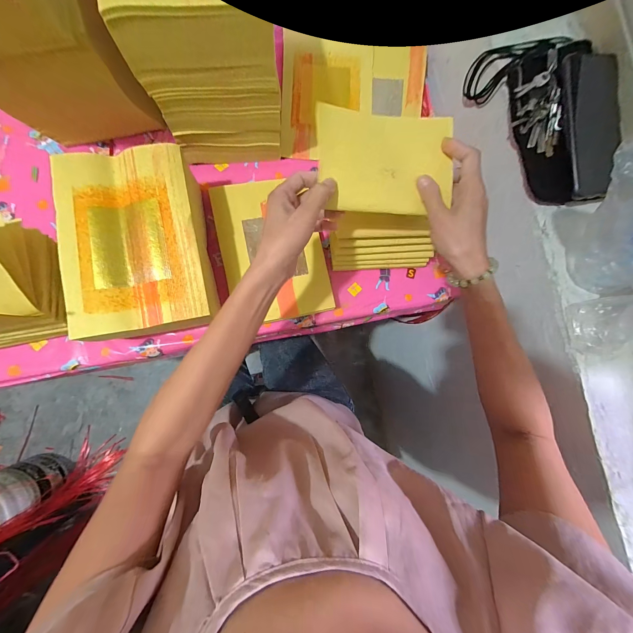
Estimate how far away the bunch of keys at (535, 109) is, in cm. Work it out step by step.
Opposite edges: (543, 52), (547, 157)
True size ≈ 13.8 cm
Size in pixels = √((547 − 543)² + (157 − 52)²) = 105 px
Focal length ≈ 270 px
Depth = focal length × true size ÷ size in pixels = 270 × 13.8 ÷ 105 = 35.5 cm
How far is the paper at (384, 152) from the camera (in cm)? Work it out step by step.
Opposite edges: (318, 164), (452, 164)
True size ≈ 15.4 cm
Size in pixels = 452 − 318 = 134 px
Depth = focal length × true size ÷ size in pixels = 270 × 15.4 ÷ 134 = 31.0 cm
